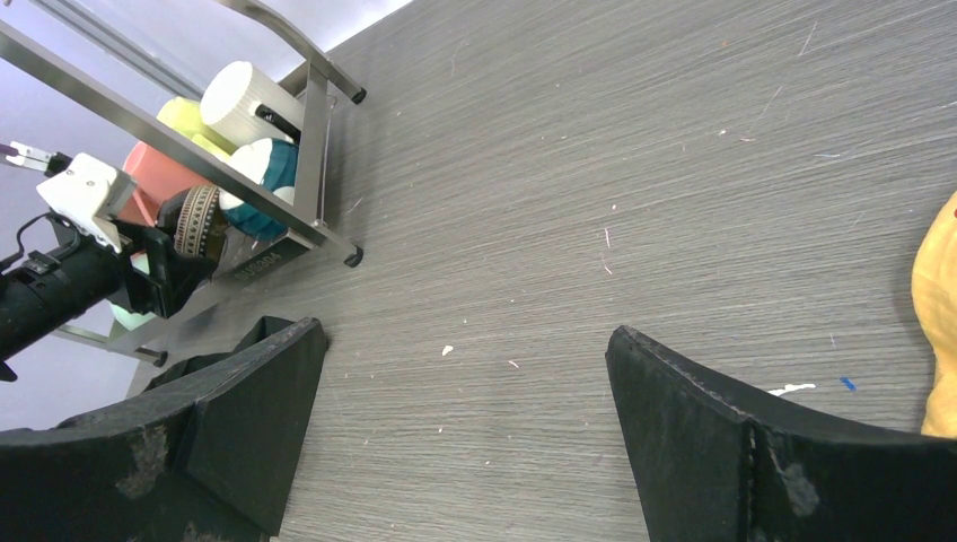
[request] Sideways move to line up with the cloth near (934,264), please.
A: 8.1 inches to the right B: 8.1 inches to the left
[reply] A
[request] What distance along the pointing axis separates the jaws from the cloth near (934,264)?
A: 0.2 inches B: 1.0 inches C: 2.3 inches D: 0.5 inches
[reply] C
